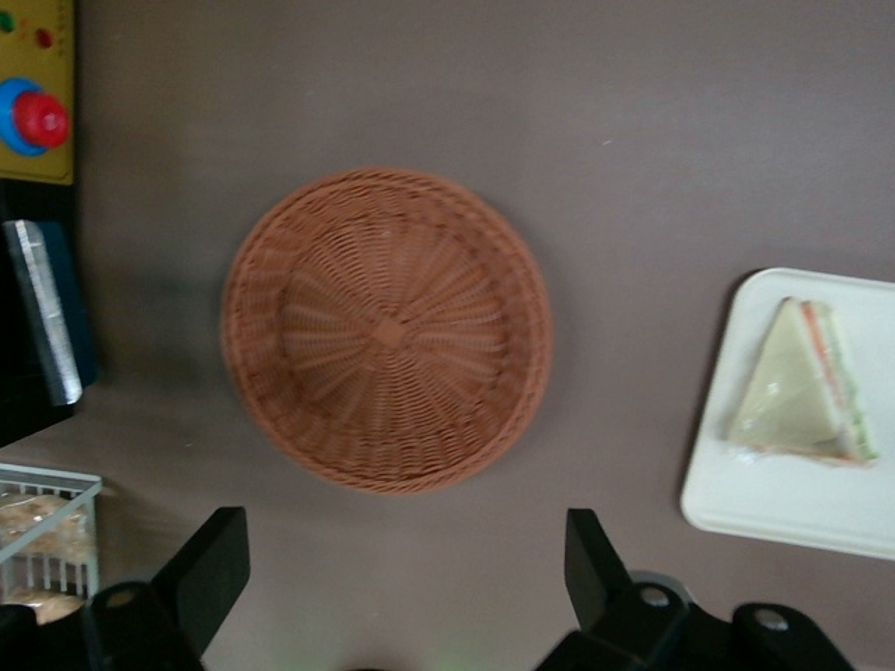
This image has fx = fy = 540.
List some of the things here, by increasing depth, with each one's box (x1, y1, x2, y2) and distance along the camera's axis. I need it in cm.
- wrapped triangle sandwich: [729, 298, 878, 464]; 50.9 cm
- brown wicker basket: [222, 169, 552, 493]; 51.2 cm
- white tray: [681, 268, 895, 559]; 53.3 cm
- packaged bread: [0, 493, 95, 565]; 56.8 cm
- packaged bread: [4, 589, 84, 625]; 58.4 cm
- white plastic basket: [0, 464, 102, 601]; 59.9 cm

